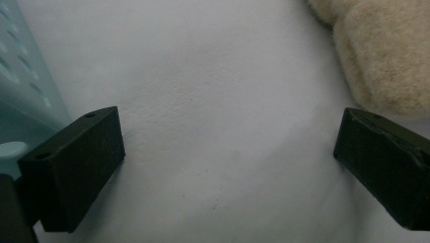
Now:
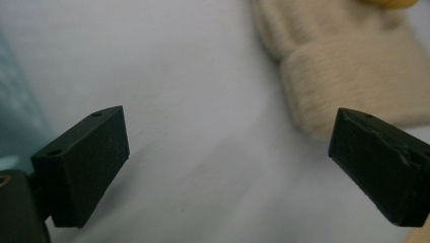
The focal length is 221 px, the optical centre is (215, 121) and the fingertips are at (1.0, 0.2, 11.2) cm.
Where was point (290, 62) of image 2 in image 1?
[351, 18]
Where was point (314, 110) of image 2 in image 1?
[391, 80]
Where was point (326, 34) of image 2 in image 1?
out of view
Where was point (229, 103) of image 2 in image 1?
[268, 79]
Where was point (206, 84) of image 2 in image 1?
[240, 58]
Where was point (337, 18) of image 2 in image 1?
out of view
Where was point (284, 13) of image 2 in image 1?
out of view
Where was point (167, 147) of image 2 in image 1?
[194, 132]
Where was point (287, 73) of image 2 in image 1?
[345, 34]
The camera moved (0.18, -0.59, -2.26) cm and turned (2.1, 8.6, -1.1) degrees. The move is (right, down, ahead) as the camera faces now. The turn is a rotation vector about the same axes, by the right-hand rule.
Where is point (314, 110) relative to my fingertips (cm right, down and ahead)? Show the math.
Same point in image 1: (391, 80)
Lens distortion: small
Without the rotation = (391, 80) rotated by (-2.1, -8.6, 1.1) degrees = (342, 95)
Shift in x = 342 - 314 = 28 px
Pixels from centre = 342 - 215 = 127 px
Depth = (focal length * move right - pixels from centre * move ahead) / shift = (221 * 0.18 - 127 * (-2.26)) / 28 = (39.78 - (-287.02)) / 28 = 326.8 / 28 = 11.7 cm
Right of the camera = (x - centre x) * depth / focal length = (314 - 215) * 11.7 / 221 = 5.2 cm
Down from the camera = (y - centre y) * depth / focal length = (110 - 121) * 11.7 / 221 = -0.6 cm
From the fingertips = (right, down, depth) - fingertips = (5.2, -0.6, 11.7) - (1.0, 0.2, 11.2) = (4.2, -0.8, 0.5) cm
Would the fingertips close on that exact spot? maybe
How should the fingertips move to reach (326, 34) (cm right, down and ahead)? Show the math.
Same point in image 1: out of view, so can't triangulate
Depth by eye ~ 14.7 cm
Right of the camera ~ 7.5 cm
Down from the camera ~ -5.9 cm
From the fingertips = (right, down, depth) - fingertips = (7.5, -5.9, 14.7) - (1.0, 0.2, 11.2) = (6.5, -6.1, 3.5) cm
Would the fingertips close on that exact spot? no
